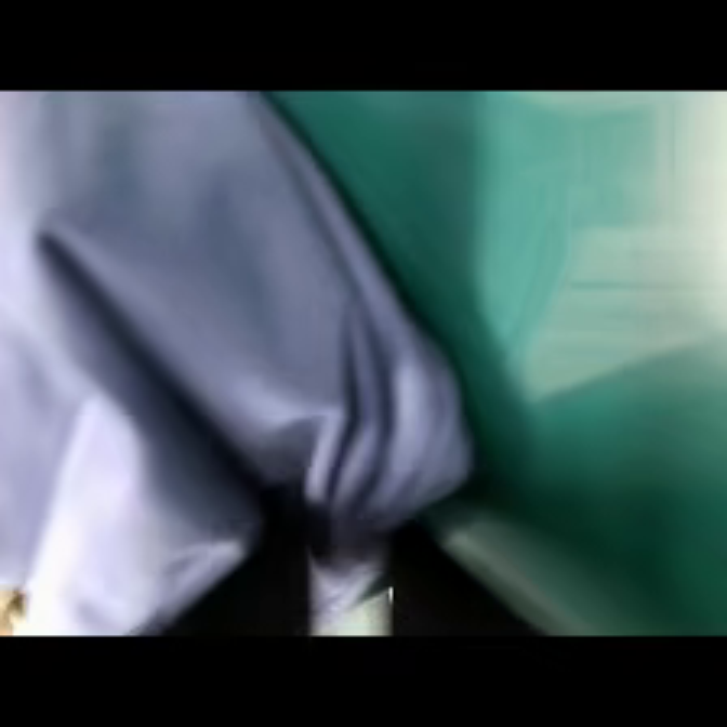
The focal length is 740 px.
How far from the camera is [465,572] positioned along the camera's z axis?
0.405 ft

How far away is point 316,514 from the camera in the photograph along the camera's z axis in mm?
136

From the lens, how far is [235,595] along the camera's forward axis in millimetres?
114

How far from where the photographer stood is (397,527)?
142 millimetres

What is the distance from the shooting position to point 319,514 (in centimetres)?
13.6

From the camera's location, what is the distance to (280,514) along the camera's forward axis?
0.137 m

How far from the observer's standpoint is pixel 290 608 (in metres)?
0.117

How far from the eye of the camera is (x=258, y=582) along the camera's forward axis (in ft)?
0.388
